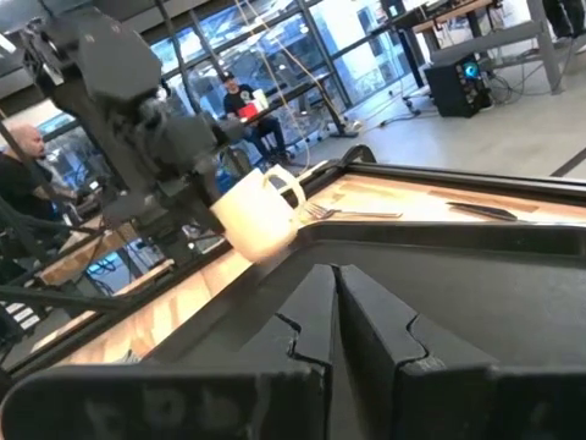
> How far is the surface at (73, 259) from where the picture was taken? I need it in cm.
The camera is 158.5 centimeters from the surface at (73, 259).
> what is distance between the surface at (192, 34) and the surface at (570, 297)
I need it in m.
4.924 meters
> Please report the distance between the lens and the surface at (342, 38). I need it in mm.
That's 4873 millimeters.
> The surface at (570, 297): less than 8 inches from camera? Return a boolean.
False
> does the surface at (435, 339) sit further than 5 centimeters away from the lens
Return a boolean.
True
